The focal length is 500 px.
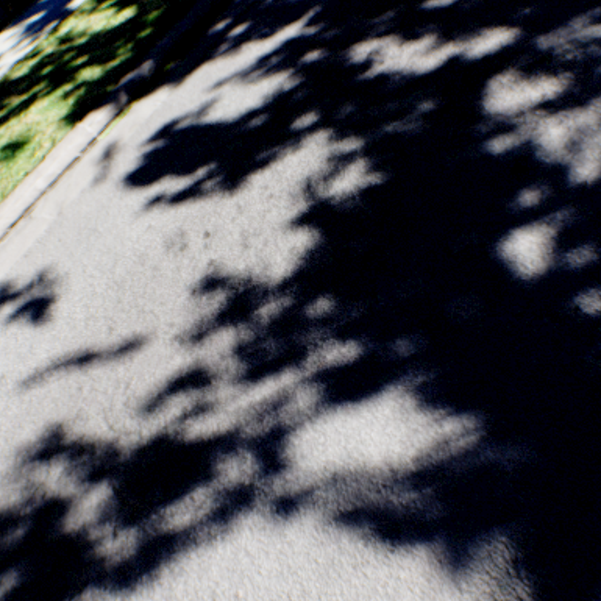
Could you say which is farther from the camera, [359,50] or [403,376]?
[359,50]

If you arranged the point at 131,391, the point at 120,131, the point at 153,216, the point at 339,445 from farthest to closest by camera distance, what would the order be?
the point at 120,131, the point at 153,216, the point at 131,391, the point at 339,445

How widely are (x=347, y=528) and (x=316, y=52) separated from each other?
3.35m

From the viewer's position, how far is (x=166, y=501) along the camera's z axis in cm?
224

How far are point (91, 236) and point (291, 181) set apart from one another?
1.50m

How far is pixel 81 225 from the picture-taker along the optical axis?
3700 millimetres

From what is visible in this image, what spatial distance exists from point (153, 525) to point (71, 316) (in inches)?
60.8

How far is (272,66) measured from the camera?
3.94 metres

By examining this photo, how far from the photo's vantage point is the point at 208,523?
2.11 m

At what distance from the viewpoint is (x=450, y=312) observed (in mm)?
2229

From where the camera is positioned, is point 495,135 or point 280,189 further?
point 280,189

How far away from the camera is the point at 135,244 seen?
335cm

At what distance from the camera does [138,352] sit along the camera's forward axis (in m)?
2.81

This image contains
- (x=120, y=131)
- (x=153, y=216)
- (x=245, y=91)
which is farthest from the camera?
(x=120, y=131)

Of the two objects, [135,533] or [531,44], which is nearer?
[135,533]

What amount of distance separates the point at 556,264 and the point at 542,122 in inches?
36.8

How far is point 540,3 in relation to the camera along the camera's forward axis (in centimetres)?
317

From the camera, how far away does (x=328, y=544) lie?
6.20 feet

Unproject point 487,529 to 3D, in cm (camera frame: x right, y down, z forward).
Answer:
(67, 82, 171)

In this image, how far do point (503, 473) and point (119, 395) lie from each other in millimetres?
1935

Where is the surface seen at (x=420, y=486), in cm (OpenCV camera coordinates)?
(47, 72, 188)

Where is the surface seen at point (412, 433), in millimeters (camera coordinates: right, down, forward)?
(462, 544, 1997)

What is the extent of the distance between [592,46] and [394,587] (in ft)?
9.84
